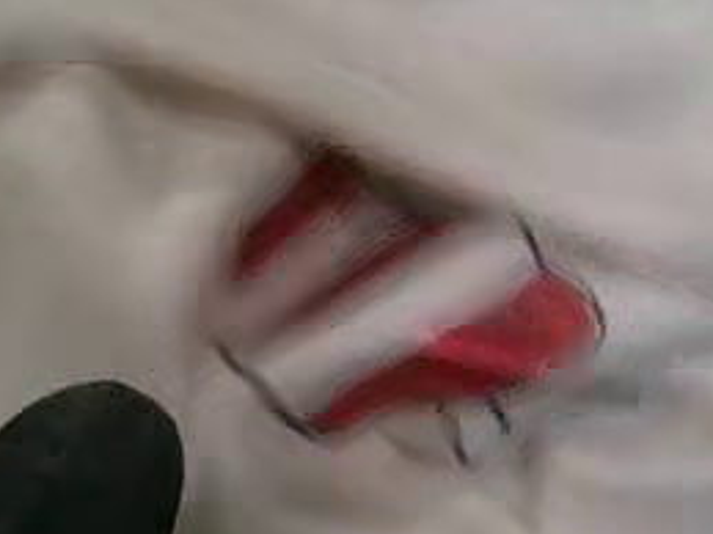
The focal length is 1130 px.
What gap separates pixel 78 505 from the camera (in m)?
0.080

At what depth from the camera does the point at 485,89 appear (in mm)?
128

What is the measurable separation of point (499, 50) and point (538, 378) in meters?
0.042

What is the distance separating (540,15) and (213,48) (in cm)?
3.9

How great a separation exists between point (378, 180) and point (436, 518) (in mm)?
38

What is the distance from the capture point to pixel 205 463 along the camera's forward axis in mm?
116

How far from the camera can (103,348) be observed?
0.402 feet

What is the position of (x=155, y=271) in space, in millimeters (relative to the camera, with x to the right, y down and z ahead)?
(-21, 1, 120)

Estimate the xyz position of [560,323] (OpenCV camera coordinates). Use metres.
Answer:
(0.021, 0.006, 0.113)

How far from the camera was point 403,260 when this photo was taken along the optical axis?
11.9cm

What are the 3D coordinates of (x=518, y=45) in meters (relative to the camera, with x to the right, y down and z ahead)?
(0.019, -0.025, 0.133)

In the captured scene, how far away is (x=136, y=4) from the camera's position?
5.04 inches

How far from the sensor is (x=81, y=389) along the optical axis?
10.1 cm

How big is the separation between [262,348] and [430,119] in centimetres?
3.1

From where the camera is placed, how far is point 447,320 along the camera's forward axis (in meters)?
0.113

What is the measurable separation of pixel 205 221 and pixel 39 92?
0.96 inches

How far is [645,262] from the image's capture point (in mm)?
117

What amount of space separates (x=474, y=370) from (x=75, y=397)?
38 mm
